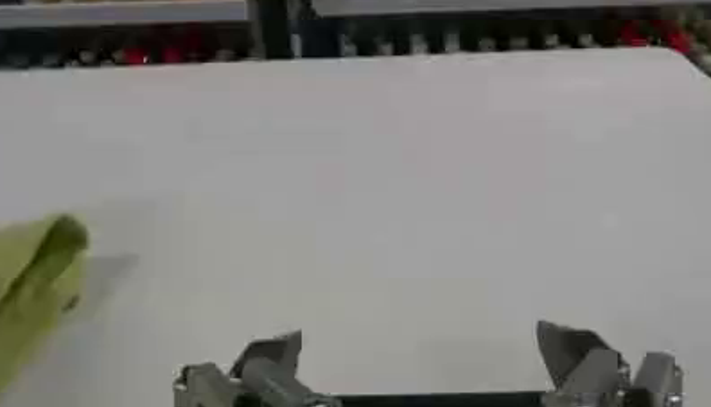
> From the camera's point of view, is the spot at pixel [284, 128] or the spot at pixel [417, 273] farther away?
The spot at pixel [284, 128] is further.
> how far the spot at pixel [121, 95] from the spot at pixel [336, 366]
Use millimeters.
The distance is about 410mm.
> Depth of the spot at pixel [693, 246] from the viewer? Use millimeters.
Its depth is about 350mm.
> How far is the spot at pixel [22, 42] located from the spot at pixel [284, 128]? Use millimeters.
The distance is about 1134mm.
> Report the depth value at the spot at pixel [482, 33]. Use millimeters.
1279mm or so.
